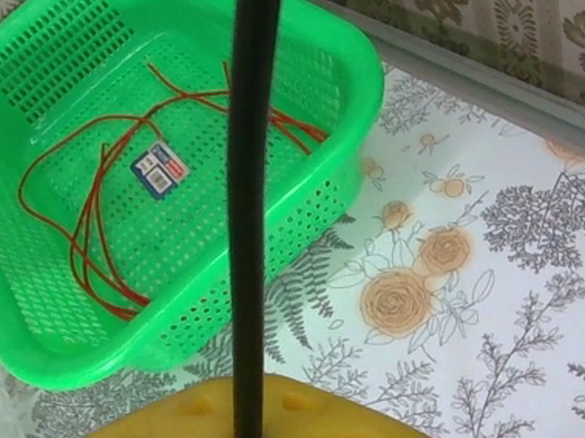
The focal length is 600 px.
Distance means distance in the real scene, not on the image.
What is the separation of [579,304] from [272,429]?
11.13 inches

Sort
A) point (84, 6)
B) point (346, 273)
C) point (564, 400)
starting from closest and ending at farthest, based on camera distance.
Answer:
point (564, 400) < point (346, 273) < point (84, 6)

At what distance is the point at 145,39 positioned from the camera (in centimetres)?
56.6

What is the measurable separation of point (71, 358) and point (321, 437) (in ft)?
0.82

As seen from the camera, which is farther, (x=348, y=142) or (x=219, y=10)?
(x=219, y=10)

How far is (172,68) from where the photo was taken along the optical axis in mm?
533

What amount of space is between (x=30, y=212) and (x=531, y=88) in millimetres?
383

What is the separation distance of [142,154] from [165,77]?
0.09 meters

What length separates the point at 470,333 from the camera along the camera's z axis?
1.081 feet

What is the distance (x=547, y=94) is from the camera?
1.351 feet

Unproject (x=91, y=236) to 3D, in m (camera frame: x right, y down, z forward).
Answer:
(-0.157, 0.014, 0.460)

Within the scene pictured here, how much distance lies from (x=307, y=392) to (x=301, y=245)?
0.944 feet

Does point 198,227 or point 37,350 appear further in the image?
point 198,227

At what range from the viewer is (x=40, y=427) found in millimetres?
396

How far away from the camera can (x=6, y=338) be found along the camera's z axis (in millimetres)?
314

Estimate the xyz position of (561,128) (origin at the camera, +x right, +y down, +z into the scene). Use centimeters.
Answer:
(16.9, -5.8, 39.2)

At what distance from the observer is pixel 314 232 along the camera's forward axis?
372 mm

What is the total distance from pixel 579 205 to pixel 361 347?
142mm

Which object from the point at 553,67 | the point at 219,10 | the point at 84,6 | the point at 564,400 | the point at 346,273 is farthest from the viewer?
the point at 84,6

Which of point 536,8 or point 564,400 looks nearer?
point 564,400

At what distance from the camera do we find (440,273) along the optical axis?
35.1cm

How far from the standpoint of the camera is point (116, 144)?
1.650 ft

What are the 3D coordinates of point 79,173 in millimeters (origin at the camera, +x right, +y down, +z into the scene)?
(-185, -39, 507)
